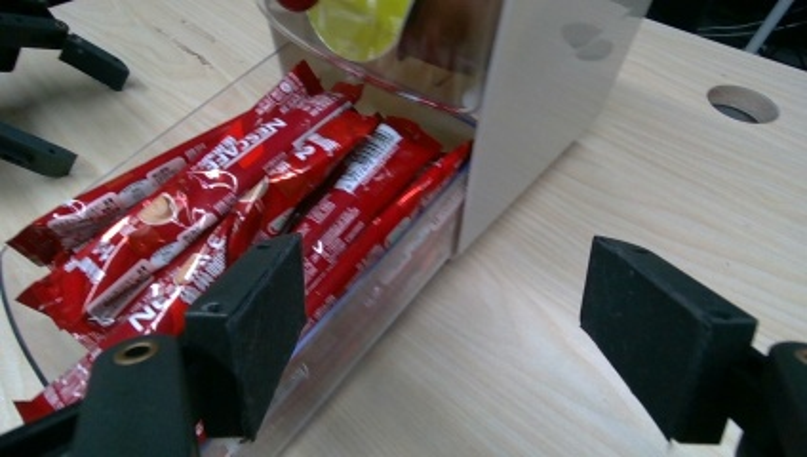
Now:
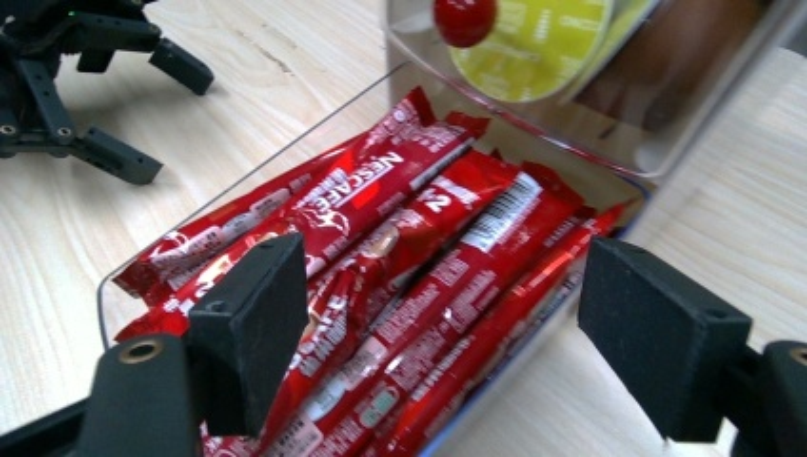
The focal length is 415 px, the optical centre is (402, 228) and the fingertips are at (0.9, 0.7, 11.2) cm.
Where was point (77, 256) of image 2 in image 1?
out of view
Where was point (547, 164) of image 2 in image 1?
[410, 118]
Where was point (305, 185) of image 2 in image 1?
[199, 153]
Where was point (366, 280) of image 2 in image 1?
[242, 222]
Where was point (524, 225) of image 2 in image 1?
[385, 168]
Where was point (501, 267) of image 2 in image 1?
[364, 204]
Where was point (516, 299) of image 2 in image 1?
[374, 228]
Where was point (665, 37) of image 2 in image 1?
out of view
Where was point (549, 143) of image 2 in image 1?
[404, 98]
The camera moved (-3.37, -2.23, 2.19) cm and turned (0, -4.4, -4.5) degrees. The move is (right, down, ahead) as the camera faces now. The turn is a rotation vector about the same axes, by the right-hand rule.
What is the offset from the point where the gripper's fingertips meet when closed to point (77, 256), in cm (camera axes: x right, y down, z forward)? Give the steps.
Same point in image 1: out of view, so can't triangulate
Depth ≈ 23.2 cm
Right of the camera ≈ -18.4 cm
Down from the camera ≈ 1.6 cm
From the fingertips = (right, down, depth) − fingertips = (-18.4, 1.6, 23.2) − (0.9, 0.7, 11.2) = (-19.3, 0.9, 12.0) cm
Between the fingers? no
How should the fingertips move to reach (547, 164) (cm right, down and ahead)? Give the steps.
Same point in image 1: (410, 118)
Lens distortion: small
Without the rotation = (410, 118) rotated by (0, 4.4, 4.5) degrees = (451, 120)
Disparity in x = 451 − 547 = -96 px
Pixels from centre = 451 − 402 = 49 px
Depth = (focal length × move right − pixels from centre × move ahead) ÷ disparity = (415 × (-3.37) − 49 × 2.19) ÷ (-96) = (-1398.55 − 107.31) ÷ (-96) = -1505.86 ÷ (-96) = 15.7 cm
Right of the camera = (x − centre x) × depth ÷ focal length = (547 − 402) × 15.7 ÷ 415 = 5.5 cm
Down from the camera = (y − centre y) × depth ÷ focal length = (164 − 228) × 15.7 ÷ 415 = -2.4 cm
From the fingertips = (right, down, depth) − fingertips = (5.5, -2.4, 15.7) − (0.9, 0.7, 11.2) = (4.6, -3.1, 4.5) cm
Between the fingers? no
